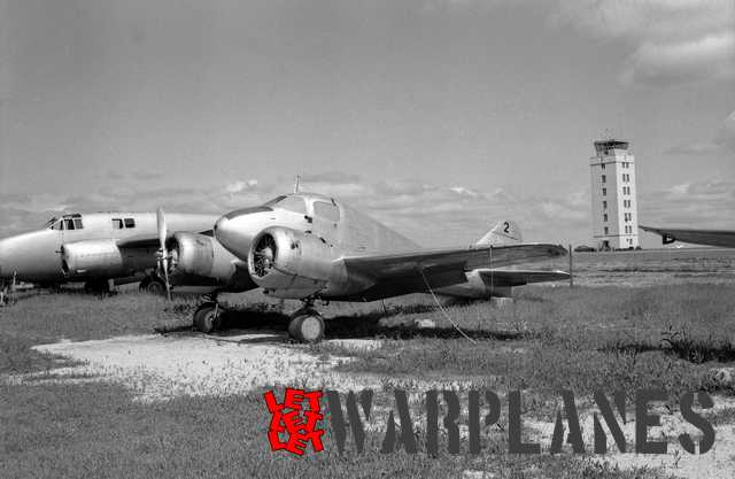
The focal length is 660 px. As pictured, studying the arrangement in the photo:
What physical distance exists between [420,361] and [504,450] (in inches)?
174

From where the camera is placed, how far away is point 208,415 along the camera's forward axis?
6.59 meters

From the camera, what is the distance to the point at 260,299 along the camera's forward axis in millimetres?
23094

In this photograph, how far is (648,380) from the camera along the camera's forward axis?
25.2 ft

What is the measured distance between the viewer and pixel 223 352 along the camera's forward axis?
38.9 feet

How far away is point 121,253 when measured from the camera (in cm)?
2214

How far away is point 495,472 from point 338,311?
1395 cm

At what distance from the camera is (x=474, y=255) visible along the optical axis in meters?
12.3

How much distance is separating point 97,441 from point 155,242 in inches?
673

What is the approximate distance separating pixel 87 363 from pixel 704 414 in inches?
351

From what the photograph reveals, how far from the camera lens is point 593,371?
8320 mm

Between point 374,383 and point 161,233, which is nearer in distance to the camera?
point 374,383

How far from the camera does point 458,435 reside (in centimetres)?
548

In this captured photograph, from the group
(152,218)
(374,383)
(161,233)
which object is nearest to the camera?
(374,383)

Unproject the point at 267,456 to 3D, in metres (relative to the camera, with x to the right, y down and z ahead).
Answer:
(-0.79, 1.70, 5.17)

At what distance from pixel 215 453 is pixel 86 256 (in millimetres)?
17667

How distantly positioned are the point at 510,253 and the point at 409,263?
198cm

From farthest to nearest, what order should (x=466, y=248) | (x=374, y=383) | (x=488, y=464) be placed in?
(x=466, y=248), (x=374, y=383), (x=488, y=464)

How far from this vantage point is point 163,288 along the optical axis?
23.6 m

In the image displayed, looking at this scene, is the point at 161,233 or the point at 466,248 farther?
the point at 161,233

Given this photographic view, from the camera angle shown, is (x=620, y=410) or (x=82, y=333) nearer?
(x=620, y=410)

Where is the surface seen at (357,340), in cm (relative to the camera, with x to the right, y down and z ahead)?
(-19, 198, 1294)

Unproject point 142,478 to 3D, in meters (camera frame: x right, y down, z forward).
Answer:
(-1.61, 1.72, 4.75)
